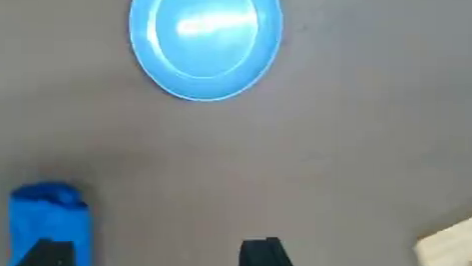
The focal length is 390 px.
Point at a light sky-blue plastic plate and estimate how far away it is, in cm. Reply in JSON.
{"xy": [207, 20], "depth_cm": 51.8}
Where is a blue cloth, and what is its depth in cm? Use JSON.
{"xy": [45, 210], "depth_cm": 52.2}
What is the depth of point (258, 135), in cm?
55.7
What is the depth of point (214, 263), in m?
0.592
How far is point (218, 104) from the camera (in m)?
0.546
